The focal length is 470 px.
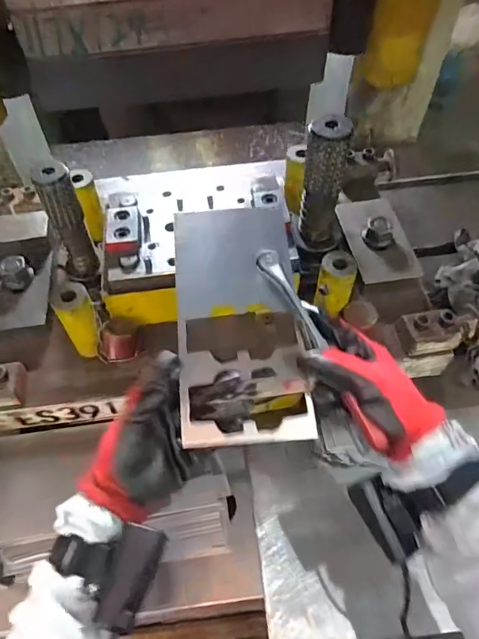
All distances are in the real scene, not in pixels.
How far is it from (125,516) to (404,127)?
94.9 cm

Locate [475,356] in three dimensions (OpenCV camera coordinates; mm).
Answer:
(354, 58, 712)

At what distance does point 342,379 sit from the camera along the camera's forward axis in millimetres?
382

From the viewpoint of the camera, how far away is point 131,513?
0.372 m

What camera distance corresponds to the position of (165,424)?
41.3 cm

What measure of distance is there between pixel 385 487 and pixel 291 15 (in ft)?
1.206

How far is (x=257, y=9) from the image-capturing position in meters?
0.343

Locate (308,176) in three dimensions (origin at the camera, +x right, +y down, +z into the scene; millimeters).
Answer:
(77, -159, 539)

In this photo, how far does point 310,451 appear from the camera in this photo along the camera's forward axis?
0.608 metres

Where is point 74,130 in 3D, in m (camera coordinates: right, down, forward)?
(-0.664, -0.750, 1.888)

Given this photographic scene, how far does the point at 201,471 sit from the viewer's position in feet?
1.740

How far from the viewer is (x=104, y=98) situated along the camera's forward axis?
1918 millimetres

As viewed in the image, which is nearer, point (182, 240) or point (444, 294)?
point (182, 240)

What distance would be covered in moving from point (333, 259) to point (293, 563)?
0.360m

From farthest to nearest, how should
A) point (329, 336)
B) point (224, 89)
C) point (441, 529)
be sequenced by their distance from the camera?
point (224, 89) → point (329, 336) → point (441, 529)

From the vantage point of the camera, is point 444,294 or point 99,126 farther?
point 99,126

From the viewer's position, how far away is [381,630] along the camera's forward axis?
54.3 cm

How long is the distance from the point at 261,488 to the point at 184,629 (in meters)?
0.815

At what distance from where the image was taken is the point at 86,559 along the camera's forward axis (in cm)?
33.3

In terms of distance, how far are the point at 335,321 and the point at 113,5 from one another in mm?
293

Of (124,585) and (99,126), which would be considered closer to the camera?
(124,585)

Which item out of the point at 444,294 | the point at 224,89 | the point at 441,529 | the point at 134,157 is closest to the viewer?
the point at 441,529

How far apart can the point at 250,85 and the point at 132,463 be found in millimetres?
1878
